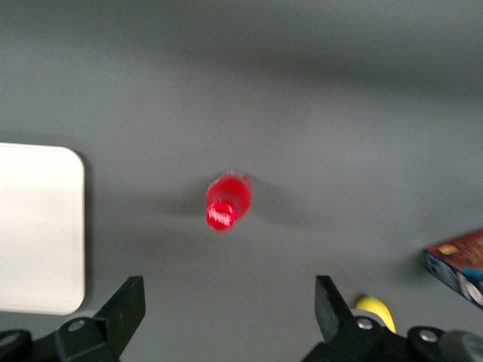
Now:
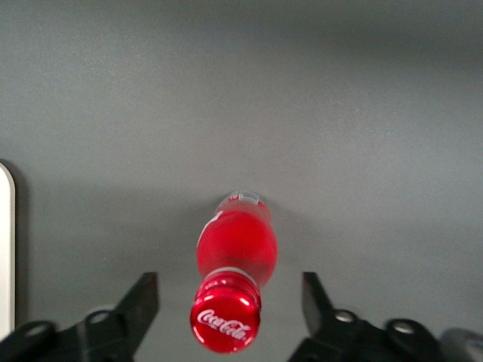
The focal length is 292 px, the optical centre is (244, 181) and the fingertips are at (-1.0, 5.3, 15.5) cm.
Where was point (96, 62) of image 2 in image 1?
[136, 84]
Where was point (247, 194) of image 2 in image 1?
[236, 171]
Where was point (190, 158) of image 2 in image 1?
[199, 149]
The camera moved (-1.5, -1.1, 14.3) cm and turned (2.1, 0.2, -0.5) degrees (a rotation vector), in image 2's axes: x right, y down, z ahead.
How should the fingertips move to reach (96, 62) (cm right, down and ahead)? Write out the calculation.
Same point in image 1: (136, 84)
Lens distortion: small
Without the rotation = (136, 84) rotated by (-2.1, -0.2, 0.5) degrees = (137, 95)
Shift in x = 137 - 96 = 41 px
Pixels from centre = 137 - 244 = -107 px
Depth = (focal length * move right - pixels from centre * move ahead) / shift = (292 * (-1.5) - (-107) * 14.3) / 41 = (-438 - (-1530.1)) / 41 = 1092.1 / 41 = 26.6 cm
Right of the camera ~ -13.6 cm
Down from the camera ~ -11.0 cm
Offset = (right, down, depth) - fingertips = (-13.6, -11.0, 26.6) - (-1.0, 5.3, 15.5) = (-12.6, -16.3, 11.1) cm
Is that point where the fingertips would close? no
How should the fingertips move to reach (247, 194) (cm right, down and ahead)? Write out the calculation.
Same point in image 1: (236, 171)
Lens distortion: small
Without the rotation = (236, 171) rotated by (-2.1, -0.2, 0.5) degrees = (235, 182)
Shift in x = 235 - 247 = -12 px
Pixels from centre = 235 - 244 = -9 px
Depth = (focal length * move right - pixels from centre * move ahead) / shift = (292 * (-1.5) - (-9) * 14.3) / (-12) = (-438 - (-128.7)) / (-12) = -309.3 / (-12) = 25.8 cm
Right of the camera = (x - centre x) * depth / focal length = (247 - 244) * 25.8 / 292 = 0.3 cm
Down from the camera = (y - centre y) * depth / focal length = (194 - 181) * 25.8 / 292 = 1.1 cm
Offset = (right, down, depth) - fingertips = (0.3, 1.1, 25.8) - (-1.0, 5.3, 15.5) = (1.3, -4.2, 10.3) cm
Is that point where the fingertips would close? no
